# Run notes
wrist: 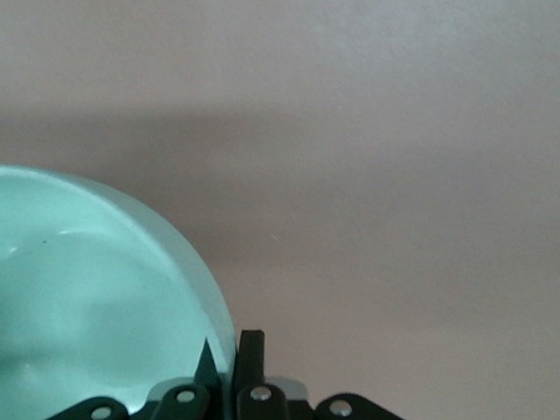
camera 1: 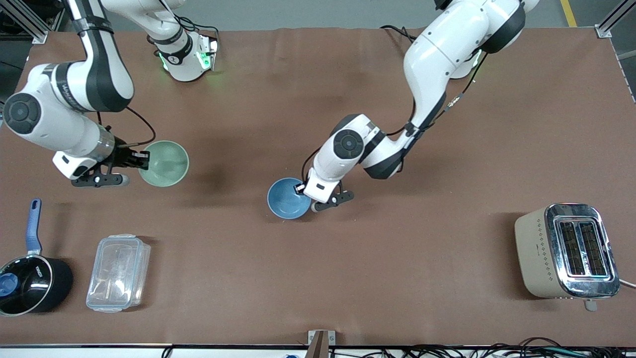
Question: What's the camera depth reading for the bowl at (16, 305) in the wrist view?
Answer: 190 mm.

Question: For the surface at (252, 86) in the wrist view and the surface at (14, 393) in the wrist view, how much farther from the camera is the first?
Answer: 135 mm.

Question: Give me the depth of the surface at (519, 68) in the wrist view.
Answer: 317 mm.

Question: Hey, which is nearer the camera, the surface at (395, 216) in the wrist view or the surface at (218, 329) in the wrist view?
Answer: The surface at (218, 329) in the wrist view.

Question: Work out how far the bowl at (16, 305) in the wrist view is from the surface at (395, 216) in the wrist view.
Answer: 246 mm.

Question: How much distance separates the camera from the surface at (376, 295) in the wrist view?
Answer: 364 mm.

